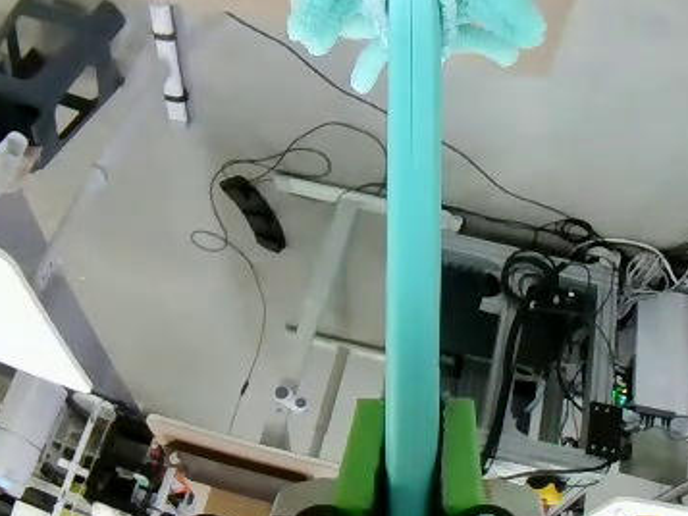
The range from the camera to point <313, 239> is 2.42 metres.
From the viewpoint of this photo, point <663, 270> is 1.95 metres away.
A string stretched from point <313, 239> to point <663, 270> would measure 1.17 metres.
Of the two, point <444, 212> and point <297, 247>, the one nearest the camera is point <444, 212>.
